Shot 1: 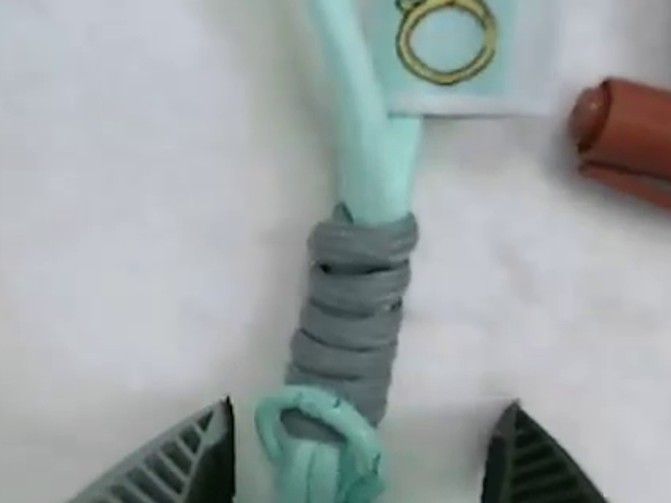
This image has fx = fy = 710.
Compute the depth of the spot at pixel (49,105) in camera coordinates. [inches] 5.2
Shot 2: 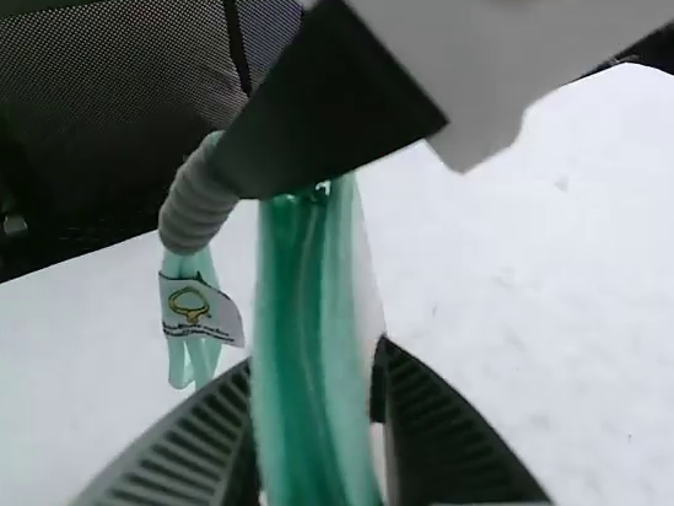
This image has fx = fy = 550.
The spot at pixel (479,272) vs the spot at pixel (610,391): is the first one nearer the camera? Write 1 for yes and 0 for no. 0
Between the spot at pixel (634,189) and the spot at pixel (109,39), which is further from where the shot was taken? spot at pixel (109,39)
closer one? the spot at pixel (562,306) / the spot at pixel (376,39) spot at pixel (376,39)
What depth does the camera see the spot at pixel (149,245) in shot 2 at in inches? 19.3
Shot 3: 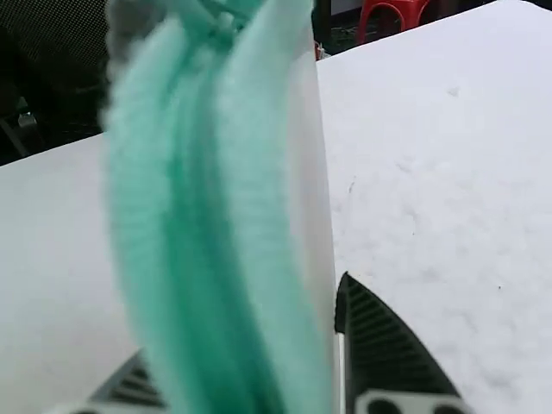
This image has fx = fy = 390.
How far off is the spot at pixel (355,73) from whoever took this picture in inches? 19.9
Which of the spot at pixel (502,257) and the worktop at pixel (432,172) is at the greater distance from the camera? worktop at pixel (432,172)
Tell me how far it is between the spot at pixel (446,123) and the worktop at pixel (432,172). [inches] 3.3
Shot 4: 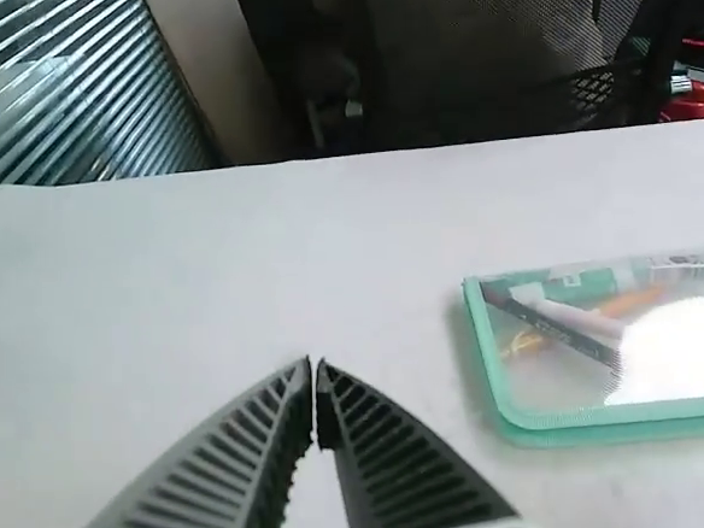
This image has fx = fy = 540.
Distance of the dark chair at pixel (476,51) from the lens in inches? 30.2
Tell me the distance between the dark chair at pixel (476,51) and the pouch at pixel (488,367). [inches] 22.7
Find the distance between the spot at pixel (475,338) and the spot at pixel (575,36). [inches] 23.6
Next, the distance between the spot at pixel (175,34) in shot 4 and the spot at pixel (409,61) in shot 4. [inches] 20.0
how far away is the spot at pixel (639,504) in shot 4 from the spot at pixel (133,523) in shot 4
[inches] 10.7
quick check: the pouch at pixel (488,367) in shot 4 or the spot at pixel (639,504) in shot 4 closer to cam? spot at pixel (639,504) in shot 4
